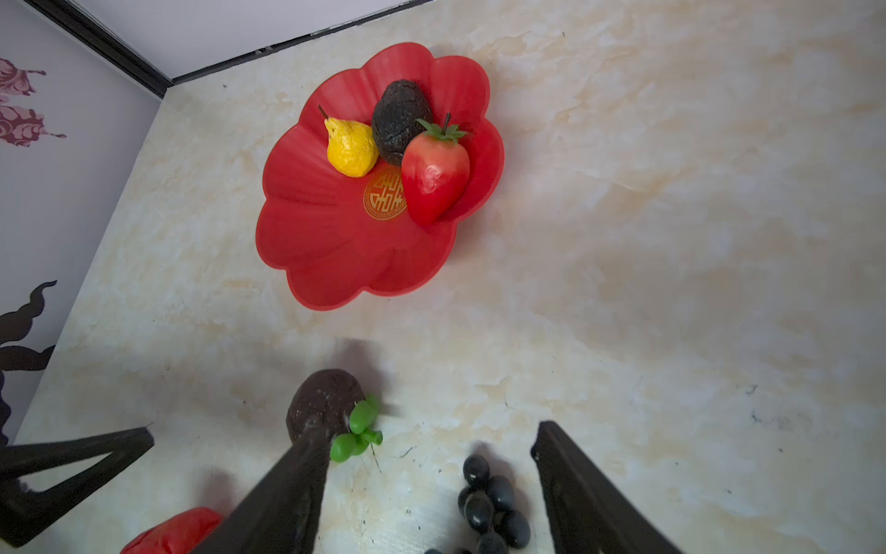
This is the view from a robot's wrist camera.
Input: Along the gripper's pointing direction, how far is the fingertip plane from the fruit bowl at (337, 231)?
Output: I'd say 25.2 cm.
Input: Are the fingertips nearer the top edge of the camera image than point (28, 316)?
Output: No.
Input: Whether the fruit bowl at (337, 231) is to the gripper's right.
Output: No.
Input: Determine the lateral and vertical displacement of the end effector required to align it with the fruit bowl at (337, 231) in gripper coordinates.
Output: It's 10.5 cm left and 3.1 cm down.
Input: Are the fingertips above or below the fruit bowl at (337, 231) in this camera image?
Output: The fingertips appear below the fruit bowl at (337, 231) in the camera image.
